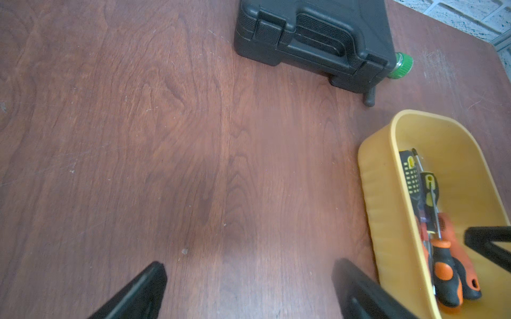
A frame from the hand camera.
(1) is the box at pixel (367, 171) left of the jaws
True or false?
Solution: False
(2) Relative to the gripper, is the black latched tool case at pixel (312, 41) on the left? True or false?
Solution: False
(3) Given the wrist camera frame, should the end effector be moved up or down to point directly at the black latched tool case at pixel (312, 41)?
Solution: Up
(4) How much more must the gripper move forward for its fingers to be level with the box at pixel (367, 171) in cm? No need to be exact. Don't use digits.
Solution: Fifteen centimetres
